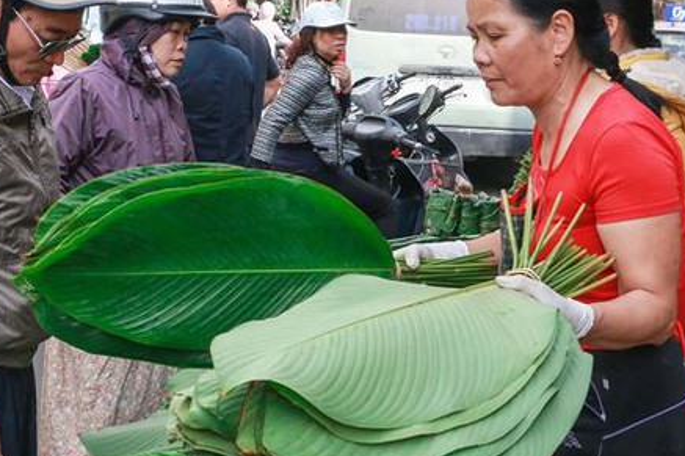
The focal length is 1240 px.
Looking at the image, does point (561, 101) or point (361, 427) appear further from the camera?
point (561, 101)

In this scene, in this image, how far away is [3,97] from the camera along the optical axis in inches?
107

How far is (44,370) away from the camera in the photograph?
3.77 metres

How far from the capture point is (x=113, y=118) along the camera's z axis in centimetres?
371

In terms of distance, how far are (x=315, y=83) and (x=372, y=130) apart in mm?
1208

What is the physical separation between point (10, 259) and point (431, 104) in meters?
5.45

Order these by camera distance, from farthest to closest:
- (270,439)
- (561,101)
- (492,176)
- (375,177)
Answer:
(492,176) > (375,177) > (561,101) > (270,439)

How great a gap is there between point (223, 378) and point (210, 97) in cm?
405

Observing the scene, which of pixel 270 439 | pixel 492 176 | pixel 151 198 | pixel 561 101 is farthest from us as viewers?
pixel 492 176

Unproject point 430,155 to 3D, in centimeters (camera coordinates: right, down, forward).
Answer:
(55, -45, 774)

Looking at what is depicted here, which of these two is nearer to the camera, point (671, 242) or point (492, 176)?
point (671, 242)

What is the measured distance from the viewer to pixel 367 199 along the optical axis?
6.66m

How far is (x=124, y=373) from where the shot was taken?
3.68 meters

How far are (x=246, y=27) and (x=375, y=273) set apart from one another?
577cm

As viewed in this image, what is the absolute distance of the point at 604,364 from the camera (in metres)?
2.13

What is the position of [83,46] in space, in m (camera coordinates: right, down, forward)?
(-1.57, -1.10, 7.49)

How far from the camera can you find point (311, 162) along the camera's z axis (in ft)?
20.7

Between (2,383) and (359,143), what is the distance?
475cm

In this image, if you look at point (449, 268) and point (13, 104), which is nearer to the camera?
point (449, 268)

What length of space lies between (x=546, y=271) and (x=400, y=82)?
696 centimetres

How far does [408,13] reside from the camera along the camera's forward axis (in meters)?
11.6

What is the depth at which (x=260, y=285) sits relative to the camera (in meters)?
2.00

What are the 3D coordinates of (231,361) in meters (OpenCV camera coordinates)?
(-0.14, 0.17, 1.55)
